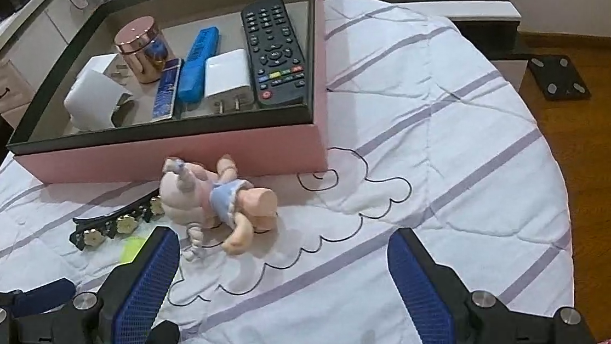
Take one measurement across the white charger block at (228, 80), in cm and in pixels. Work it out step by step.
Physical size ≈ 3.6 cm
Edge pixels: (205, 85), (250, 77)
Apparent size = √((250 - 205)² + (85 - 77)²) = 46 px
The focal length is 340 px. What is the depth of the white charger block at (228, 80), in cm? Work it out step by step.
Depth = focal length × physical size / apparent size = 340 × 3.6 / 46 = 26.6 cm
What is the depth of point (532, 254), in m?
0.14
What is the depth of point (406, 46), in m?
0.26
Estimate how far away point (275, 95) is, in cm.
24.9
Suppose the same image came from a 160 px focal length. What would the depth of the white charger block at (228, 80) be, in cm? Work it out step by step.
Depth = focal length × physical size / apparent size = 160 × 3.6 / 46 = 12.5 cm
